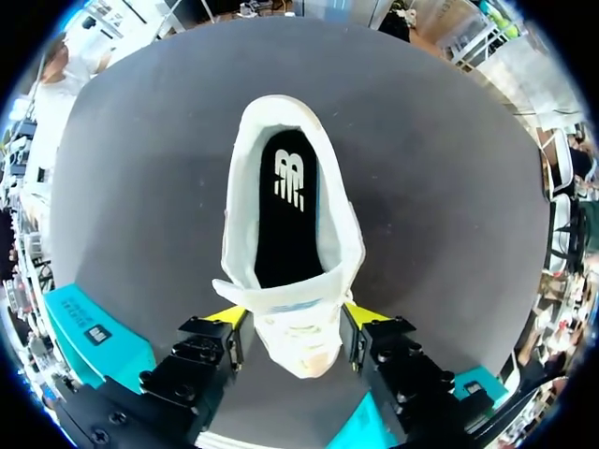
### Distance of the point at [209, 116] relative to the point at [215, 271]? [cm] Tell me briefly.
It's about 21.1 centimeters.

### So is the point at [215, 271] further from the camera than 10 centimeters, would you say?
Yes.

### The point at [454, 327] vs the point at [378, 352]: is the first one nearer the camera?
No.

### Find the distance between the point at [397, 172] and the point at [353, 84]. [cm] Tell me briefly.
13.8 centimeters or so.

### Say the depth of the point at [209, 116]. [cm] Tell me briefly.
It's roughly 22.1 centimeters from the lens.

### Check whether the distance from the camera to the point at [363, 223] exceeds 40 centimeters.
No.

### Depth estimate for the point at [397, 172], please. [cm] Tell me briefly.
Its depth is about 22.0 centimeters.

